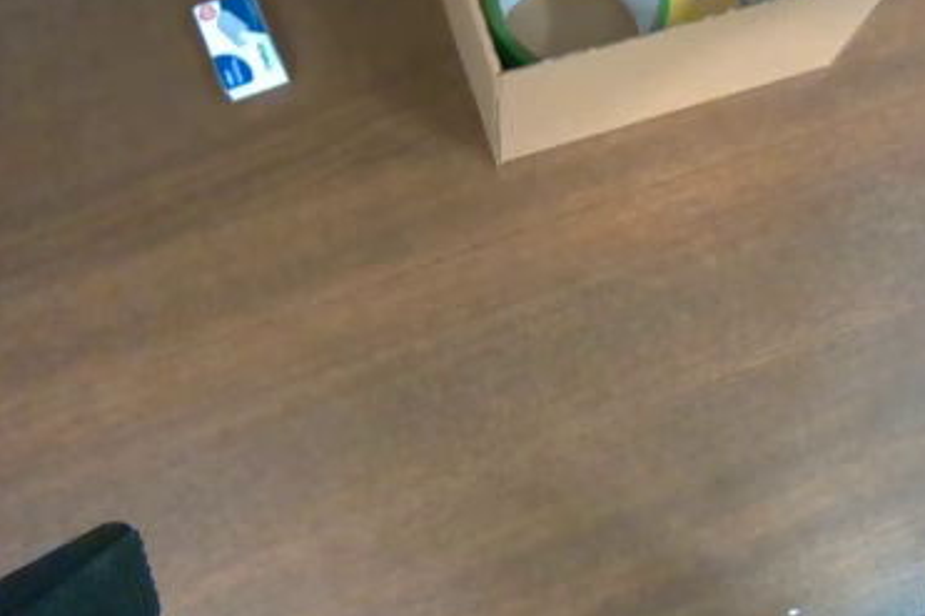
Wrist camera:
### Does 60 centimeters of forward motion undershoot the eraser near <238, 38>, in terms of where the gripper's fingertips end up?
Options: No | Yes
No

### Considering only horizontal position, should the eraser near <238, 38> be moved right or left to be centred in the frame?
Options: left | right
right

